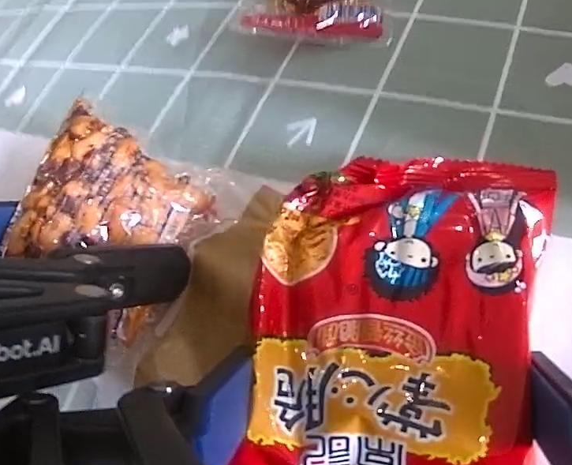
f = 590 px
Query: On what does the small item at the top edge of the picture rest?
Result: The item rests on a pale green surface with a grid pattern.
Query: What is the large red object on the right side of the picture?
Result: A snack packet
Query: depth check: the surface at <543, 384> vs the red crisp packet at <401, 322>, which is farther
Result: red crisp packet at <401, 322>
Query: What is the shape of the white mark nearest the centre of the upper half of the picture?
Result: The white mark is shaped like an arrow.
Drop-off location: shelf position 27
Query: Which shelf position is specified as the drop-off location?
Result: Shelf position 27
